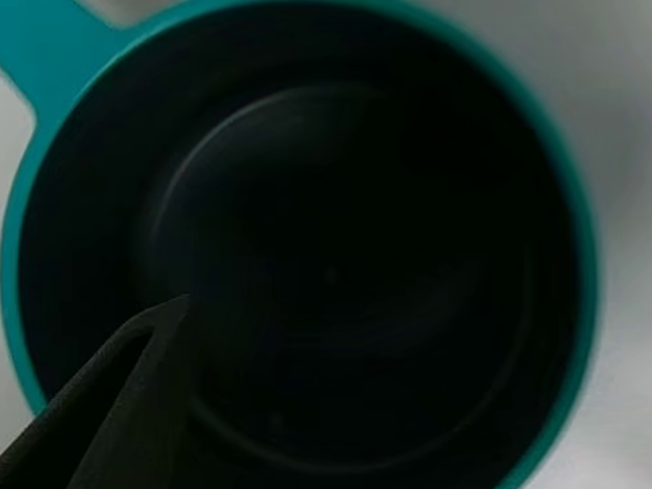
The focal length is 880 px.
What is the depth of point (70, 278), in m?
0.182
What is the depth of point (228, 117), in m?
0.219
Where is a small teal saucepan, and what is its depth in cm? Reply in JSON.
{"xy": [295, 162], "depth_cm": 22.2}
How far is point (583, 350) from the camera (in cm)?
16.6
